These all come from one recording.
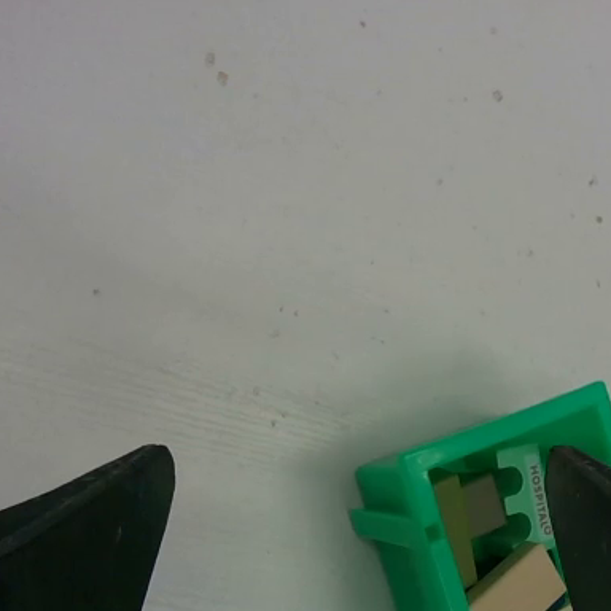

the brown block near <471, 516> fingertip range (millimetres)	170
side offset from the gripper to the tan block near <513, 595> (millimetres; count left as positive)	-67
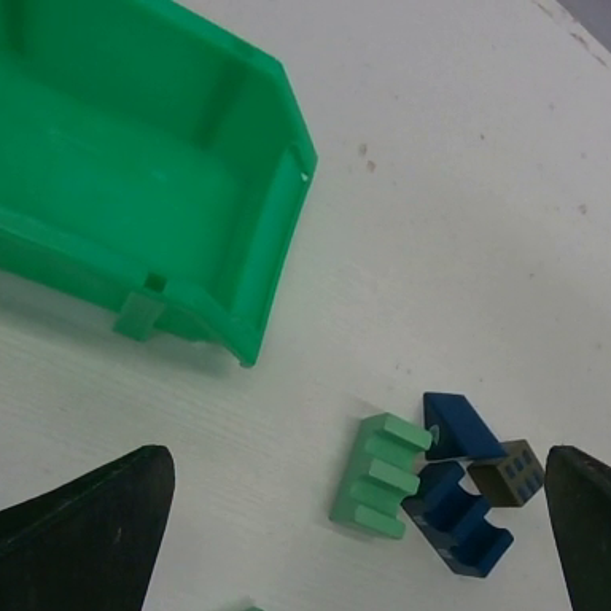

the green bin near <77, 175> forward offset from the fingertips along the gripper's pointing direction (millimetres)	193
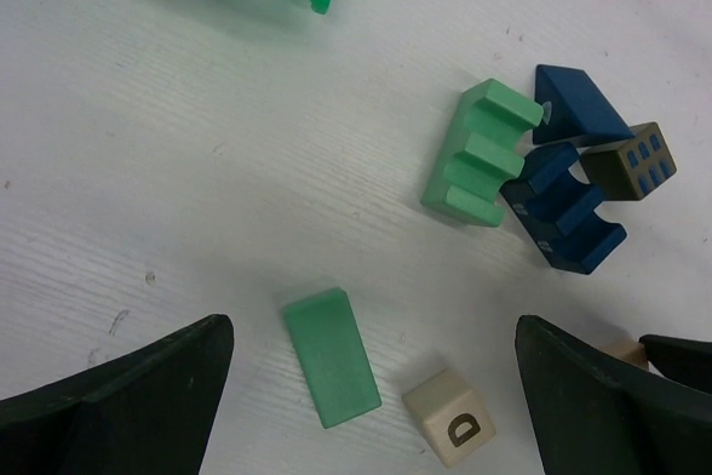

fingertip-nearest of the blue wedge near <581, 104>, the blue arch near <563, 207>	blue arch
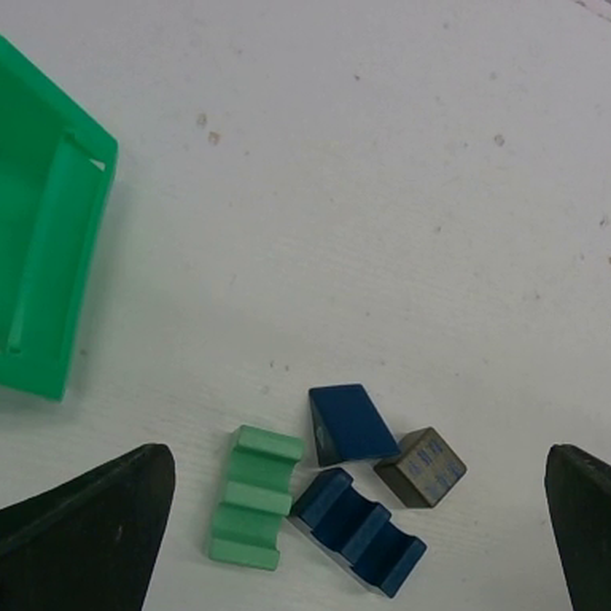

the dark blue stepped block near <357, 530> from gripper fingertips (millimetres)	144
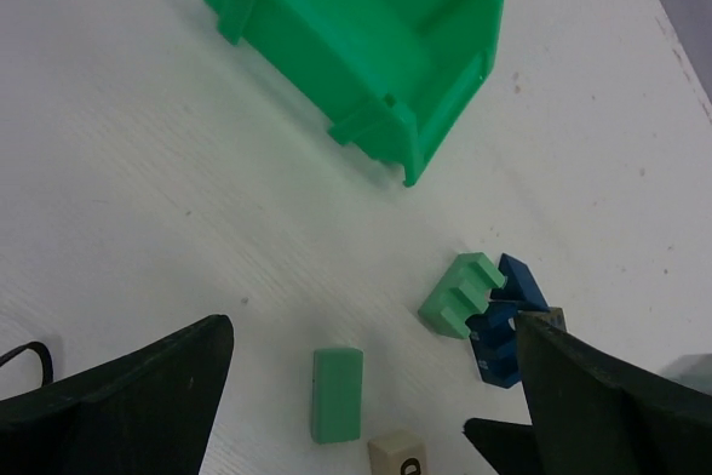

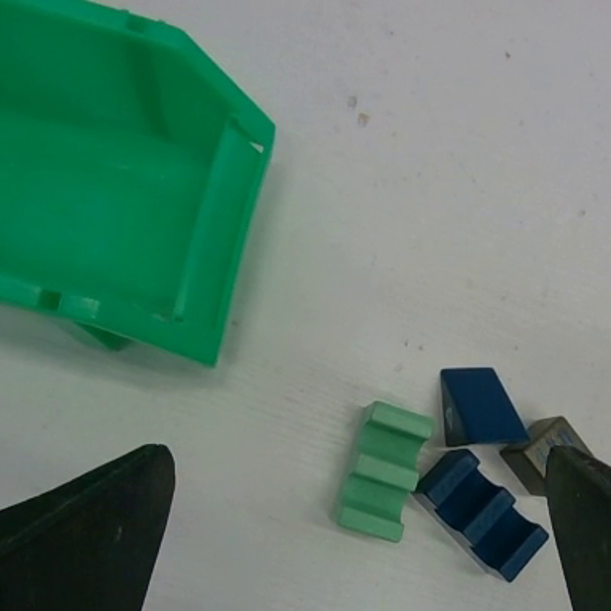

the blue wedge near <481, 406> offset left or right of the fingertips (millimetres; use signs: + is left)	-55
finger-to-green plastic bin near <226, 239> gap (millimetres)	168
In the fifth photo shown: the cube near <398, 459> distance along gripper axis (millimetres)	33
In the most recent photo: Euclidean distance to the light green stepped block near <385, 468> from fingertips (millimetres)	136
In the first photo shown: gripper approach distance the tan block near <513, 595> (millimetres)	38
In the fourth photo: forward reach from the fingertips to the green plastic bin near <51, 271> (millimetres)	120
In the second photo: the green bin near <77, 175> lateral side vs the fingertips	left
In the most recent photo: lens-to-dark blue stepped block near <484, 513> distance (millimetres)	289
